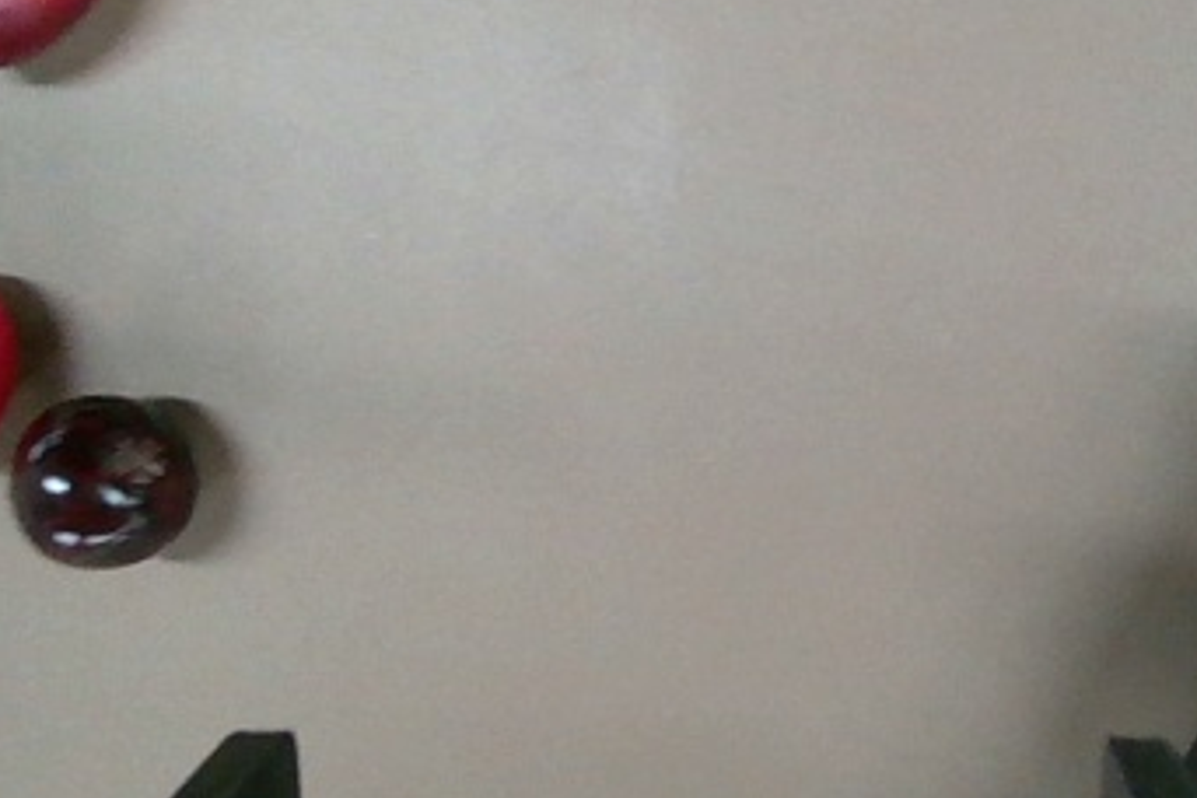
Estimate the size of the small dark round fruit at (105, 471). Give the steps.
True size ≈ 5.9 cm
Opposite edges: (105, 397), (105, 568)
Apparent size = 568 − 397 = 171 px
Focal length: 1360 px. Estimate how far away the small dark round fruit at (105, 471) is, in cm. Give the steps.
Distance from the camera = focal length × true size / apparent size = 1360 × 5.9 / 171 = 46.9 cm
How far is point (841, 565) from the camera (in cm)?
47.8
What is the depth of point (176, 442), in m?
0.478
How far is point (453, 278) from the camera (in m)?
0.490
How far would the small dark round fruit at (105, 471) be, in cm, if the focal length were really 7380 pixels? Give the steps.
Distance from the camera = focal length × true size / apparent size = 7380 × 5.9 / 171 = 254.6 cm
